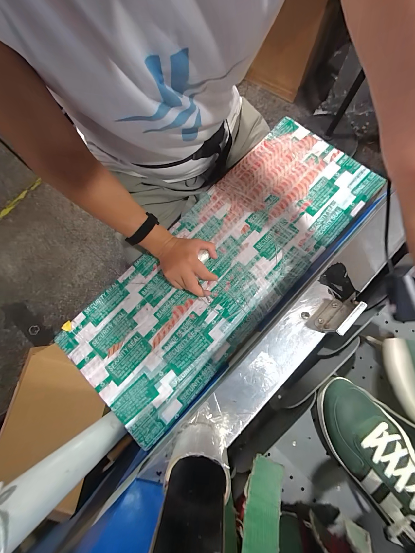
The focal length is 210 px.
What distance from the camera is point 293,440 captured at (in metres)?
0.374

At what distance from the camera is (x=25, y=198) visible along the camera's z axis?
4.557ft

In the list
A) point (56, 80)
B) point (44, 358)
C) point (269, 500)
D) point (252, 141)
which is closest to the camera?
point (56, 80)

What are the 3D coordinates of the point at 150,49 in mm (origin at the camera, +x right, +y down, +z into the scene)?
(-59, -235, 216)

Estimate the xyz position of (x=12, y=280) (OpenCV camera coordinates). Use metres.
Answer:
(-1.215, 0.028, 1.299)

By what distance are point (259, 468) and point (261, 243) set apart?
422mm

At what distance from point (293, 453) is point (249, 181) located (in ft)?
1.946

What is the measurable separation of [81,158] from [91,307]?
0.314m

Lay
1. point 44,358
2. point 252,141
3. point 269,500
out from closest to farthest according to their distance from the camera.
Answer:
point 269,500 < point 252,141 < point 44,358

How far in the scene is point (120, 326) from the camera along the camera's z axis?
481 millimetres

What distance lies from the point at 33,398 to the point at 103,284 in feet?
2.254

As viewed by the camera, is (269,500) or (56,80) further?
(269,500)

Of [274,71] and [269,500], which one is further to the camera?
[274,71]

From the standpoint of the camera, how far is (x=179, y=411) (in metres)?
0.437

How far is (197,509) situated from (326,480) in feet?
2.079

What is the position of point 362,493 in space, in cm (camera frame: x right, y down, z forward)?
(26.4, 37.2, 35.6)

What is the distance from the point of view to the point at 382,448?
313 mm

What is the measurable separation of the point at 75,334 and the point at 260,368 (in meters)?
0.415

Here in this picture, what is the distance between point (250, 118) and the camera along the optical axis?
55.5 centimetres

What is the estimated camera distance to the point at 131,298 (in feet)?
1.624

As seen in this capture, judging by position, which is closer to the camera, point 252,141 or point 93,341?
point 93,341

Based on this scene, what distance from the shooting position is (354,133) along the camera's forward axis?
135.4cm

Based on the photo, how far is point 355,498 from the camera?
35.5cm
